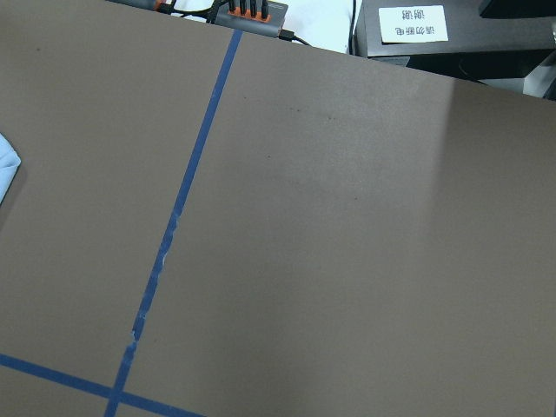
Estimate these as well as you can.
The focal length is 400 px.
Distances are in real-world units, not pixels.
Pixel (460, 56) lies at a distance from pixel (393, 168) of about 19.0 cm.
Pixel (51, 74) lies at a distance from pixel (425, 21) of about 44.4 cm.
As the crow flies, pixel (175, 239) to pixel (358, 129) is 22.4 cm.
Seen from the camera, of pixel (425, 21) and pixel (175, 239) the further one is pixel (425, 21).
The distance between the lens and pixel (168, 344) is 38.8 cm.
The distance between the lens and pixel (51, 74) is 45.2 cm.
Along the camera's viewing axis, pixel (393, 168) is 42.1 cm out.
